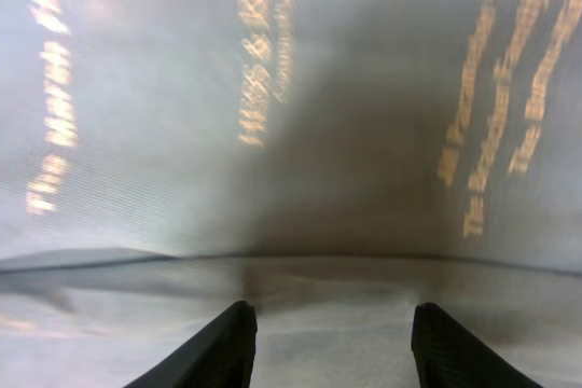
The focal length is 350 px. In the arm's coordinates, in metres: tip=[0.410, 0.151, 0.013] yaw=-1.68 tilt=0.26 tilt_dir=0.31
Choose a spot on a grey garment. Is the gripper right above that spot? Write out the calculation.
Grey garment: at (91, 322)
Where the gripper would land: (339, 289)
Offset right in the image ~ -0.092 m
Offset up in the image ~ -0.020 m
Image right, in the arm's axes = (cos(yaw), sin(yaw)) = (cos(-1.68), sin(-1.68)) = (-0.109, -0.994)
Image up, in the arm's axes = (-sin(yaw), cos(yaw)) = (0.994, -0.109)
Move = offset right * image right + offset up * image up = -0.092 * (-0.109, -0.994) + (-0.020) * (0.994, -0.109) = (-0.010, 0.094) m
Target = tip + move = (0.410, 0.151) + (-0.010, 0.094) = (0.400, 0.245) m
Length of the move = sqrt((-0.010)**2 + 0.094**2) = 0.095 m
Lined up (within 0.02 m)? 0.095 >= 0.02, so no
